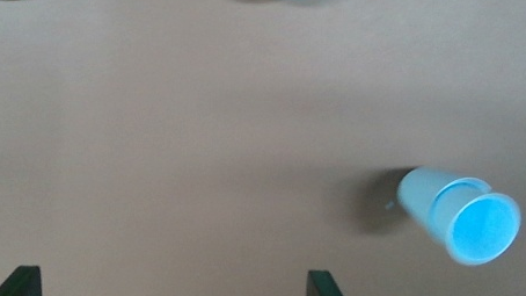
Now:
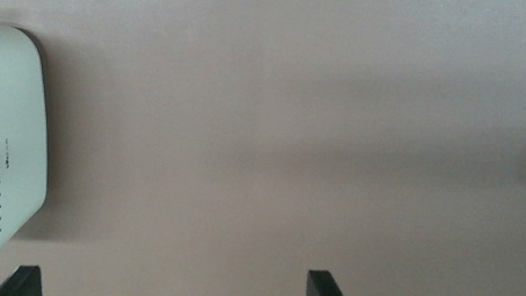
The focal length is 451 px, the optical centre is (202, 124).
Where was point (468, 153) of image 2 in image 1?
[280, 194]
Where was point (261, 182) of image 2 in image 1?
[64, 226]
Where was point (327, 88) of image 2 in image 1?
[131, 126]
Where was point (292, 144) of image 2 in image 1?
[96, 185]
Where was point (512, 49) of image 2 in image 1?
[316, 89]
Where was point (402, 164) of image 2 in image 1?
[214, 205]
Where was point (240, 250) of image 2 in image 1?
out of view
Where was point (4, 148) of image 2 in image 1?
out of view
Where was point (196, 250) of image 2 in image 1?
out of view
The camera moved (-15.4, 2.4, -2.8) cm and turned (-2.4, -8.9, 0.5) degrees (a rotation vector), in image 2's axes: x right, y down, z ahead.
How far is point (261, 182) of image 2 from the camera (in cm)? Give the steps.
Match in image 1: (64, 226)
Lens distortion: small
Without the rotation = (64, 226) rotated by (2.4, 8.9, -0.5) degrees = (139, 204)
Parallax in x = 139 - 261 = -122 px
Pixels from centre = 139 - 202 = -63 px
Depth = (focal length × move right - pixels from centre × move ahead) / parallax = (451 × (-15.4) - (-63) × (-2.8)) / (-122) = (-6945.4 - 176.4) / (-122) = -7121.8 / (-122) = 58.4 cm
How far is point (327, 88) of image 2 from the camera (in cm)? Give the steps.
Match in image 1: (131, 126)
Lens distortion: small
Without the rotation = (131, 126) rotated by (2.4, 8.9, -0.5) degrees = (202, 107)
Parallax in x = 202 - 327 = -125 px
Pixels from centre = 202 - 202 = 0 px
Depth = (focal length × move right - pixels from centre × move ahead) / parallax = (451 × (-15.4) - 0 × (-2.8)) / (-125) = (-6945.4 - 0) / (-125) = -6945.4 / (-125) = 55.6 cm
